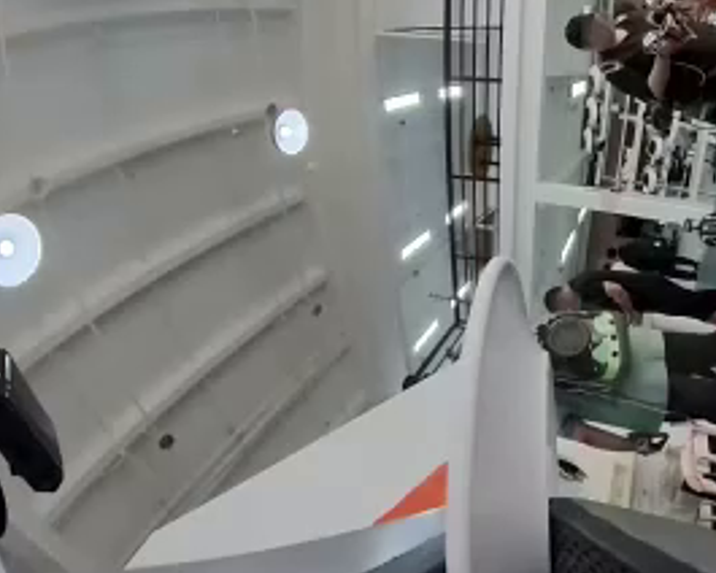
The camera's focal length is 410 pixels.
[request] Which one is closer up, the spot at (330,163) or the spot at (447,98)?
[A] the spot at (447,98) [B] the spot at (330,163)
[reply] A
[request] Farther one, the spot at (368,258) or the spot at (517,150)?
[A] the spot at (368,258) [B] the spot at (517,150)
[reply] A
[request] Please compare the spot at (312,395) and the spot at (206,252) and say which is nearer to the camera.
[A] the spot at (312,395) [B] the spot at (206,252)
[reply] B
